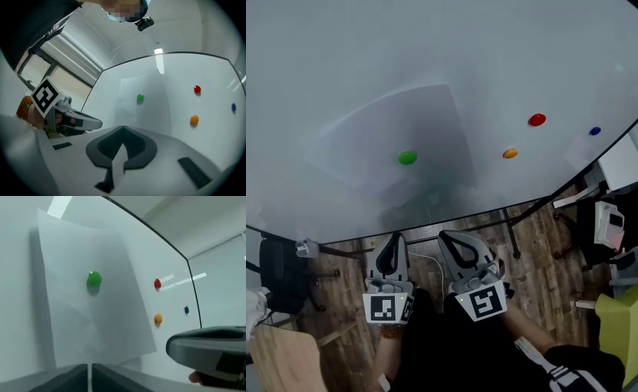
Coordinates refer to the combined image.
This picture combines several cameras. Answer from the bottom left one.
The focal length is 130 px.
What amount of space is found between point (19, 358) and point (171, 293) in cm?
46.8

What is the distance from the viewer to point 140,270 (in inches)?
14.71

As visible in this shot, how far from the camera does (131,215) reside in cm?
46.0

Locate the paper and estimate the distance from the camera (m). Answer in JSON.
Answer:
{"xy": [97, 328], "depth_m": 0.224}

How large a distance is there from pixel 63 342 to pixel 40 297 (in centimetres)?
7.6

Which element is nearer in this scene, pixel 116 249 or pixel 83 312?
pixel 83 312

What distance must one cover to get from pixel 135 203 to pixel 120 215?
6.815ft

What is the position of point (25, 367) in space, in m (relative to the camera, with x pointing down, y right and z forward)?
(0.098, -0.121, 0.127)

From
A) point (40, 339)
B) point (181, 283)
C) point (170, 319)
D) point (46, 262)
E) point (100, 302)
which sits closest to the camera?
point (40, 339)

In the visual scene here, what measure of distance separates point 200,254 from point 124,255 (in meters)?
1.988

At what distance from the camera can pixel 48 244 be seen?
0.201 m

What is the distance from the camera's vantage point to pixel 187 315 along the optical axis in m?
0.530

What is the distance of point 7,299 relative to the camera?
13.4 centimetres

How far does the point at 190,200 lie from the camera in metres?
1.898

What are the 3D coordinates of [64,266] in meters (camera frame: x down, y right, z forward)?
(-0.049, -0.099, 0.213)

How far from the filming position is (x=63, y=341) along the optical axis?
0.577 feet

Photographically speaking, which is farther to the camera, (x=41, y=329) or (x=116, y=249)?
(x=116, y=249)

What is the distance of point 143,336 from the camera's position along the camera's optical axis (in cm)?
30.8
